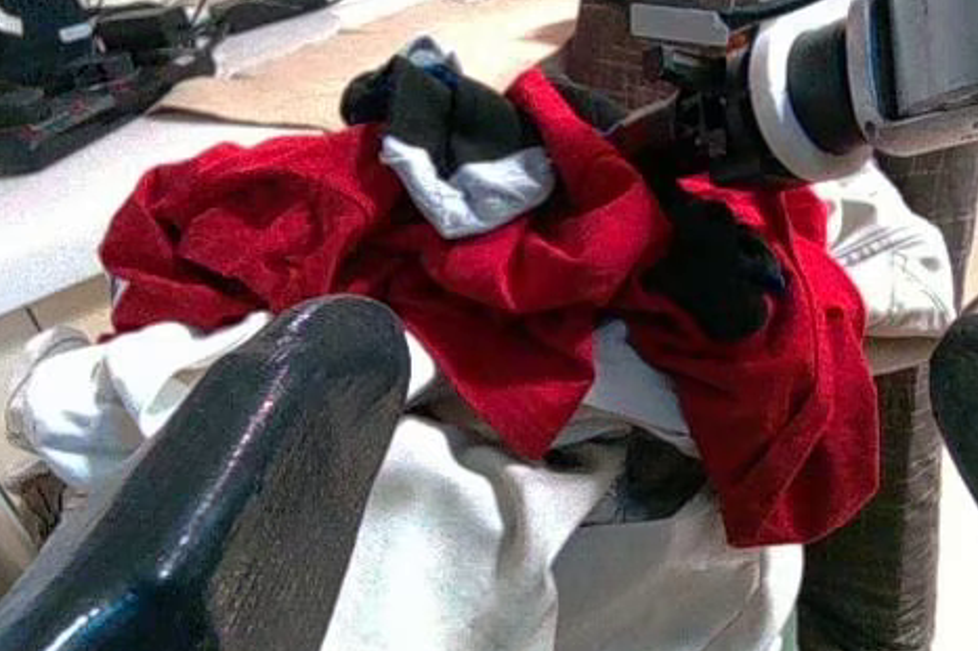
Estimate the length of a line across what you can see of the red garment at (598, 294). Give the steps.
Physical size ≈ 29.9 cm
Edges: (200, 156), (874, 391)
Apparent size = √((874 - 200)² + (391 - 156)²) = 714 px
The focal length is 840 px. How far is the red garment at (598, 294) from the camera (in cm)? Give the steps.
Distance from the camera = focal length × physical size / apparent size = 840 × 29.9 / 714 = 35.2 cm
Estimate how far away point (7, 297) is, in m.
0.484
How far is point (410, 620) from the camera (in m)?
0.270
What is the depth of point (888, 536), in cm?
55.0
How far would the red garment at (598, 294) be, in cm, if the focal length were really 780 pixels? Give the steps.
Distance from the camera = focal length × physical size / apparent size = 780 × 29.9 / 714 = 32.7 cm
